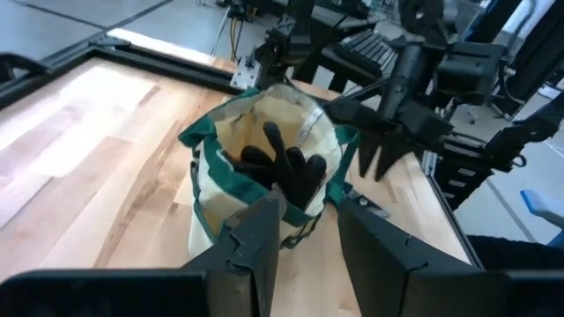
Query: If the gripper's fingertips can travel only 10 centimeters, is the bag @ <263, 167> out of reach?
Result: yes
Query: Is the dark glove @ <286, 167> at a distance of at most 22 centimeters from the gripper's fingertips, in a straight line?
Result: yes
